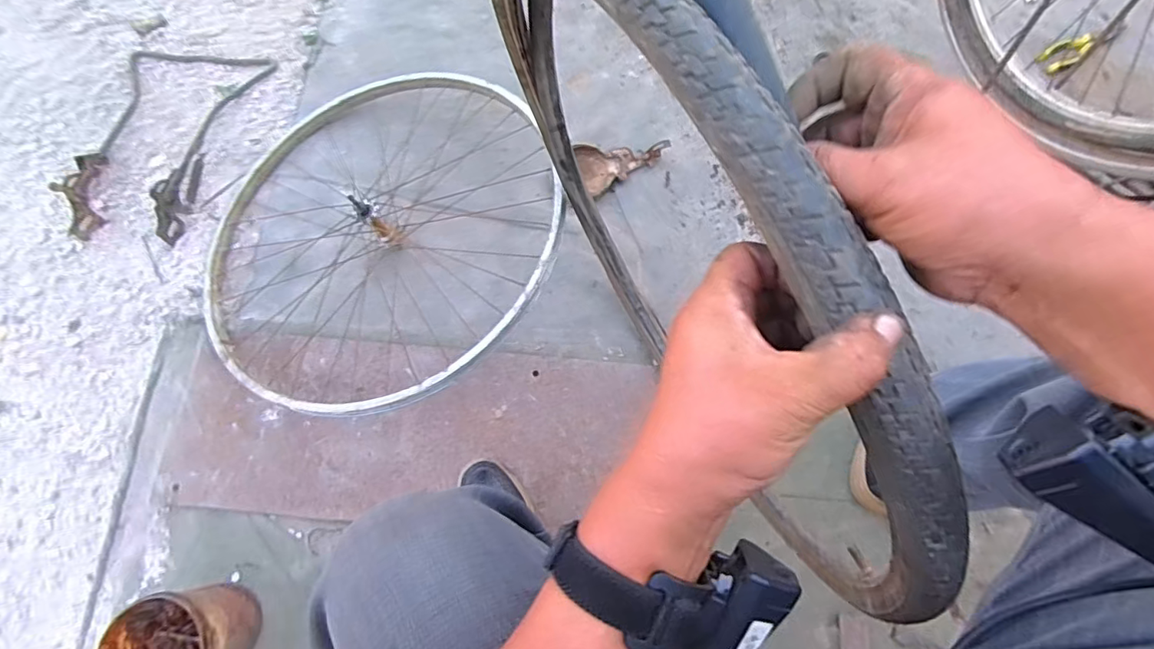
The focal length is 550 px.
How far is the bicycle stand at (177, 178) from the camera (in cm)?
91.9
